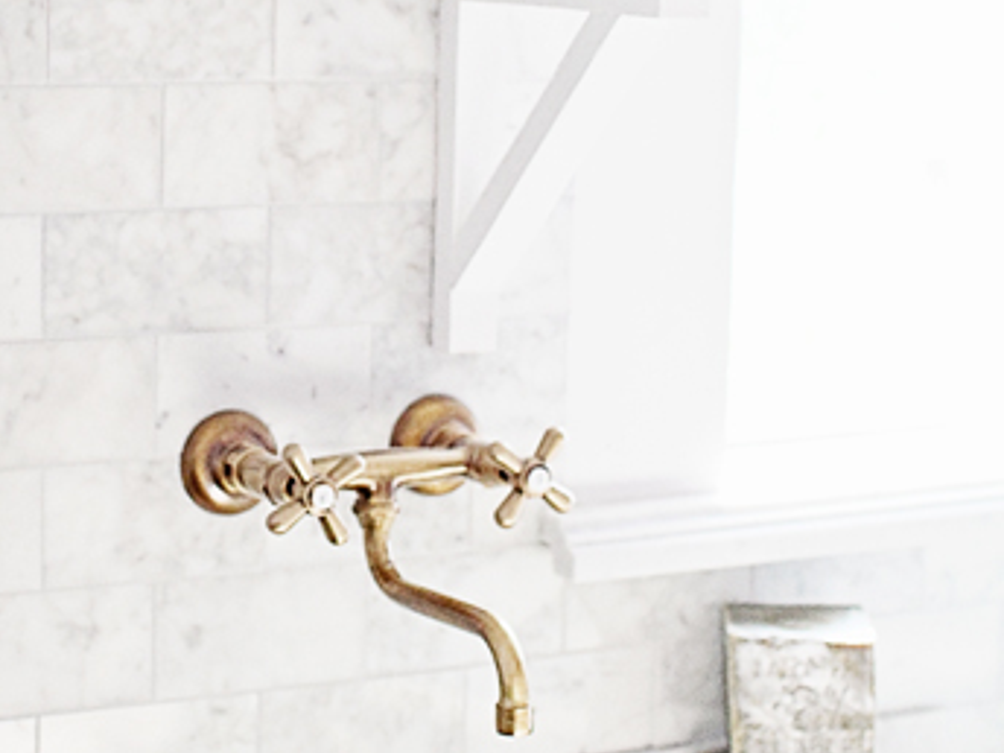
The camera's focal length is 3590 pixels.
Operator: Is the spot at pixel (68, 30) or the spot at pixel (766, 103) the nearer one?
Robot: the spot at pixel (68, 30)
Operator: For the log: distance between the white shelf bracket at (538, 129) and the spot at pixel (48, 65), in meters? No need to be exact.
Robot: about 0.3 m
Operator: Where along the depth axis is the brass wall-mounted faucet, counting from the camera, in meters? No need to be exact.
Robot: about 2.3 m
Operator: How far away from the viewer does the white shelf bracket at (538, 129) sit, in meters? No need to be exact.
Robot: about 2.3 m
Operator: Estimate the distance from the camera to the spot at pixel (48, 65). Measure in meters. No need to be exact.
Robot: about 2.3 m
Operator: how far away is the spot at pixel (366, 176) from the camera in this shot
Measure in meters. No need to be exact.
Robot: about 2.4 m
